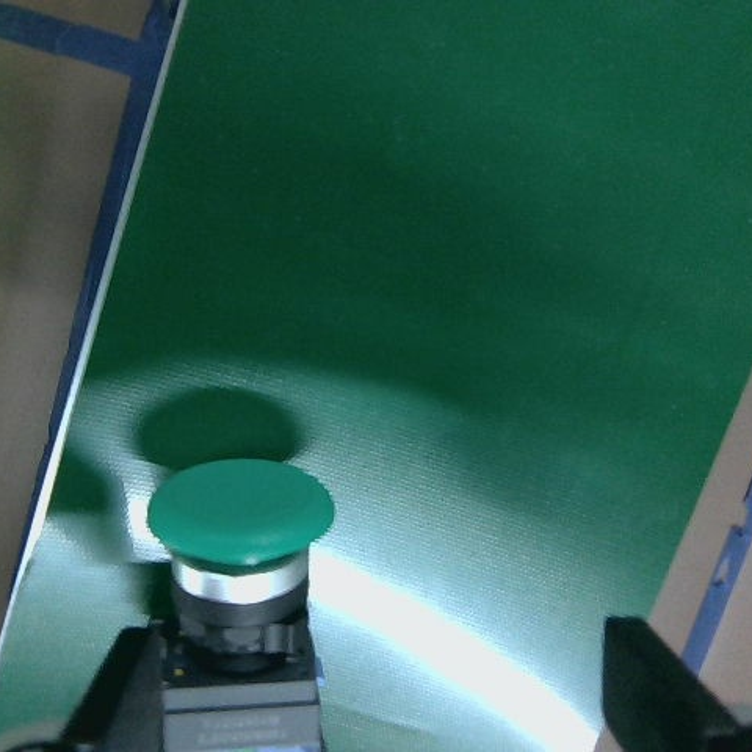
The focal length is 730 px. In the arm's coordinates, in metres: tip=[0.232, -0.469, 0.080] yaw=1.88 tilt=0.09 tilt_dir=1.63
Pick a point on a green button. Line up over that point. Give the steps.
Green button: at (234, 513)
Going straight down, the gripper lands at: (365, 605)
Gap right in the picture ≈ -0.029 m
Gap up in the picture ≈ 0.030 m
Picture right, in the arm's axes = (cos(yaw), sin(yaw)) = (cos(1.88), sin(1.88)) = (-0.304, 0.953)
Picture up, in the arm's axes = (-sin(yaw), cos(yaw)) = (-0.953, -0.304)
Move = gap right × picture right + gap up × picture up = -0.029 × (-0.304, 0.953) + 0.030 × (-0.953, -0.304) = (-0.020, -0.037) m
Goal = tip + move = (0.232, -0.469) + (-0.020, -0.037) = (0.212, -0.506) m
Distance to move = √((-0.020)² + (-0.037)²) = 0.042 m
Lined up before moving (within 0.02 m)? 0.042 ≥ 0.02, so no
